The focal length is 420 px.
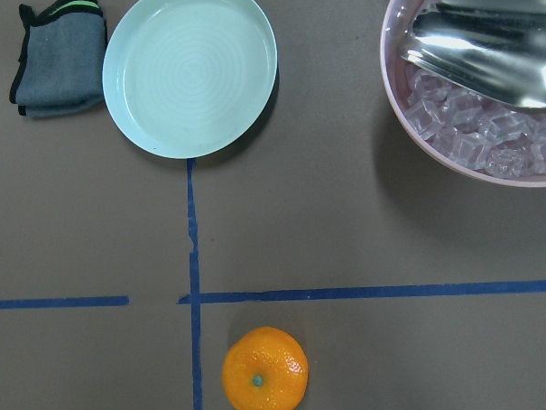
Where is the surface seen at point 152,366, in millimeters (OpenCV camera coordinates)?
(-120, 162, 421)

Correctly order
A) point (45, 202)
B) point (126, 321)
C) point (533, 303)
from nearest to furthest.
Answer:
point (533, 303) < point (126, 321) < point (45, 202)

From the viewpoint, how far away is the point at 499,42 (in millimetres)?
309

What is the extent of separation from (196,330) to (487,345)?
0.877ft

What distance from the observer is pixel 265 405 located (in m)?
0.339

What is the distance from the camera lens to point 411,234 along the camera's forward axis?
37.9 centimetres

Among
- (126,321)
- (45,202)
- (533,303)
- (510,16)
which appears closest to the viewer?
(510,16)

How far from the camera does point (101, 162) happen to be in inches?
17.82

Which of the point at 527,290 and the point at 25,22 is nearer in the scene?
the point at 527,290

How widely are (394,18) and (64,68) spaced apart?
1.132 feet

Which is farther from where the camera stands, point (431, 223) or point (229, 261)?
point (229, 261)

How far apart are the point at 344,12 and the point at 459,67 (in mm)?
145

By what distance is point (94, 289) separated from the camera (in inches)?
17.37

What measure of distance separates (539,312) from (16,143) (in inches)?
21.96

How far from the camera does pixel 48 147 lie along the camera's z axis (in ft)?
1.535

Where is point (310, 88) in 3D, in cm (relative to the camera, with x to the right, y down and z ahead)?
(3.7, -11.6, 41.1)

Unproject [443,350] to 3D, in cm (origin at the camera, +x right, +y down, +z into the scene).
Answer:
(15.0, 12.8, 36.6)

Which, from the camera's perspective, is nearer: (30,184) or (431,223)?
(431,223)

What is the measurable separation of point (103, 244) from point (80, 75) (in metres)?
0.180

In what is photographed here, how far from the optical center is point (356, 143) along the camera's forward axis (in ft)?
1.302

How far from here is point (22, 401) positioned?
17.63 inches

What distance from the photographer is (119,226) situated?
0.441 m
